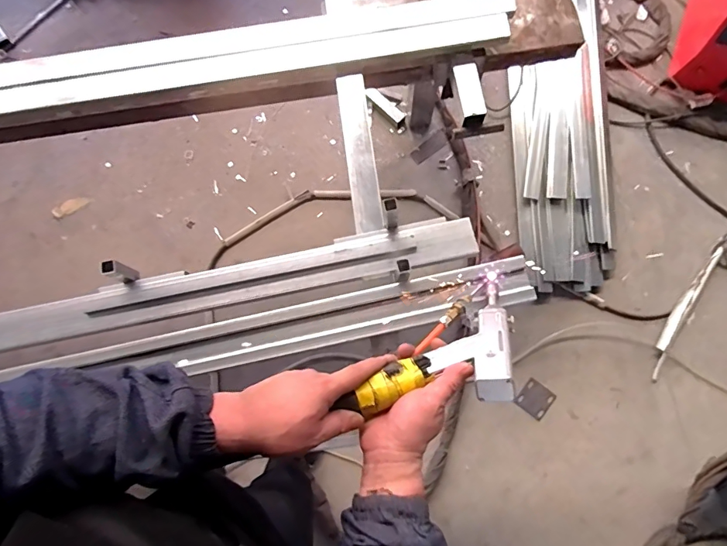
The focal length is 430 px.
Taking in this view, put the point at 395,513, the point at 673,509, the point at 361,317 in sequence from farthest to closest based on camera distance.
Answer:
the point at 673,509, the point at 361,317, the point at 395,513

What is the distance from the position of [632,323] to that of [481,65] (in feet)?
3.610

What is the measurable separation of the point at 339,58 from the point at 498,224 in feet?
3.121

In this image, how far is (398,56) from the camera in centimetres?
81.9

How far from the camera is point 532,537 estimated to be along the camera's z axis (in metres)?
1.382

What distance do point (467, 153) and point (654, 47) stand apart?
96.8 cm

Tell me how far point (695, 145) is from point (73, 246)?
2369mm

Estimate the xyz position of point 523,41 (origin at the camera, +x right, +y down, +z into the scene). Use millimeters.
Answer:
(322, -465, 869)

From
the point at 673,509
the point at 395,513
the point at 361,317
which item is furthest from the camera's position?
the point at 673,509

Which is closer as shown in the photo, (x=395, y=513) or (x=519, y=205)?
(x=395, y=513)

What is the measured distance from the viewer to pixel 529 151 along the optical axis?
1.575 meters

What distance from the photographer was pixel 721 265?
1.533 metres

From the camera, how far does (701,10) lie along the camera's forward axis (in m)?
1.772

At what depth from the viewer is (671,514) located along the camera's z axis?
4.444 ft

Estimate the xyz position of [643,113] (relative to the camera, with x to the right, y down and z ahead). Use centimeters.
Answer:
(108.2, -61.5, 166.6)

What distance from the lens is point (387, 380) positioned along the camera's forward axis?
0.474 meters

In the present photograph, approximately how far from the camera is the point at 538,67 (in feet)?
5.318

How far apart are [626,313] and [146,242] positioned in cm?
171.1

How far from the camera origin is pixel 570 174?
58.47 inches

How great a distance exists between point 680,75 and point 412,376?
182.1 centimetres

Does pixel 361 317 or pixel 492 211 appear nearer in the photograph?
pixel 361 317

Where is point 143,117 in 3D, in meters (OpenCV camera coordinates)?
(-0.447, -0.316, 0.884)

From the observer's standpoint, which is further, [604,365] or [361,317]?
[604,365]
